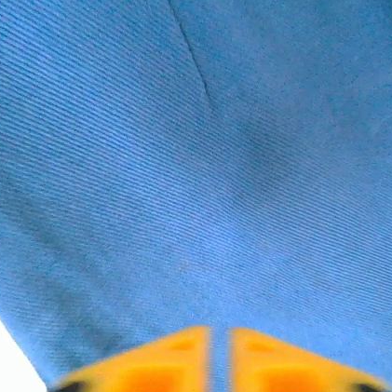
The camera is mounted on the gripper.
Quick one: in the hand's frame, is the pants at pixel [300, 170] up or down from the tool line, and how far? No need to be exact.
up by 0.02 m
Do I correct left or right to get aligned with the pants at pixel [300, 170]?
right
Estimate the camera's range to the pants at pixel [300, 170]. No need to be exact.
approximately 0.14 m
